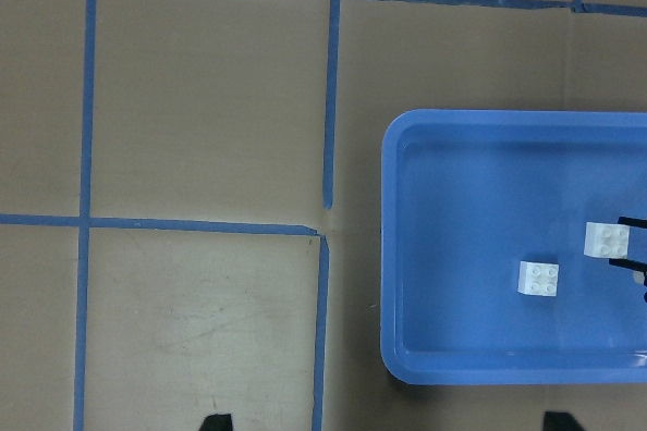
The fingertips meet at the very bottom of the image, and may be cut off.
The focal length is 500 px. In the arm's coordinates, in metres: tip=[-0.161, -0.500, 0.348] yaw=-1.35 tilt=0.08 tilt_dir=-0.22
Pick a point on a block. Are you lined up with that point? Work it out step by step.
Block: pixel (538, 278)
Going straight down, the gripper lands at: (352, 282)
Offset right in the picture: about 0.185 m
Offset up in the picture: about 0.005 m
Picture right, in the arm's axes = (cos(yaw), sin(yaw)) = (cos(-1.35), sin(-1.35)) = (0.219, -0.976)
Picture up, in the arm's axes = (-sin(yaw), cos(yaw)) = (0.976, 0.219)
Move = offset right * picture right + offset up * picture up = 0.185 * (0.219, -0.976) + 0.005 * (0.976, 0.219) = (0.045, -0.179) m
Target = tip + move = (-0.161, -0.500) + (0.045, -0.179) = (-0.116, -0.679) m
Distance to move = sqrt(0.045^2 + (-0.179)^2) = 0.185 m
Lined up (within 0.02 m)? 0.185 >= 0.02, so no
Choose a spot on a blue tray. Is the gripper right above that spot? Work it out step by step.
Blue tray: pixel (490, 191)
Going straight down, the gripper lands at: (352, 282)
Offset right in the picture: about 0.144 m
Offset up in the picture: about 0.092 m
Picture right, in the arm's axes = (cos(yaw), sin(yaw)) = (cos(-1.35), sin(-1.35)) = (0.219, -0.976)
Picture up, in the arm's axes = (-sin(yaw), cos(yaw)) = (0.976, 0.219)
Move = offset right * picture right + offset up * picture up = 0.144 * (0.219, -0.976) + 0.092 * (0.976, 0.219) = (0.121, -0.120) m
Target = tip + move = (-0.161, -0.500) + (0.121, -0.120) = (-0.040, -0.620) m
Distance to move = sqrt(0.121^2 + (-0.120)^2) = 0.170 m
Lined up (within 0.02 m)? 0.170 >= 0.02, so no
